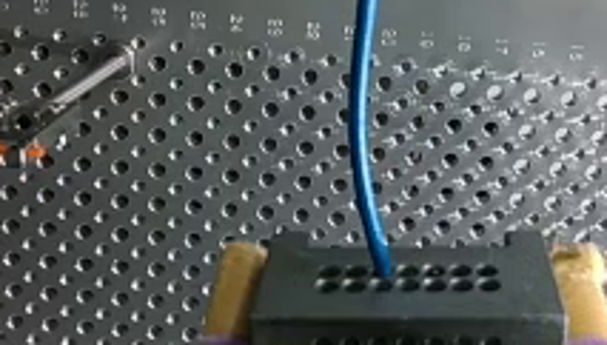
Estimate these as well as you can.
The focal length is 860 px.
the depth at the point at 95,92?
47.1cm
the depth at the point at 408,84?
45.3cm
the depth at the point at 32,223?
49.9cm
